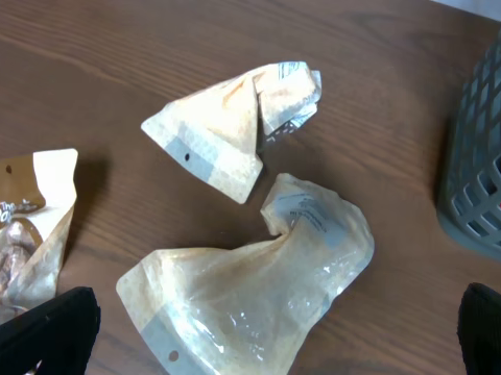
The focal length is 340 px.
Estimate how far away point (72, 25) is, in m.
0.438
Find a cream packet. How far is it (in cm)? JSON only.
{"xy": [227, 307], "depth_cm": 26.0}
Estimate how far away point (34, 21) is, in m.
0.436
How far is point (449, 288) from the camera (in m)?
0.322
